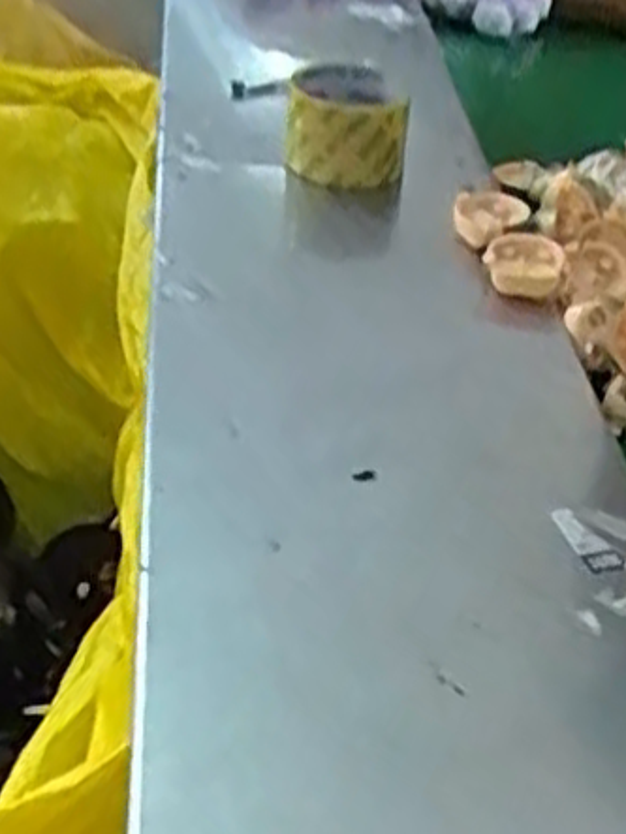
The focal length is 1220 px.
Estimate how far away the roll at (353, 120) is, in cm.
86.0
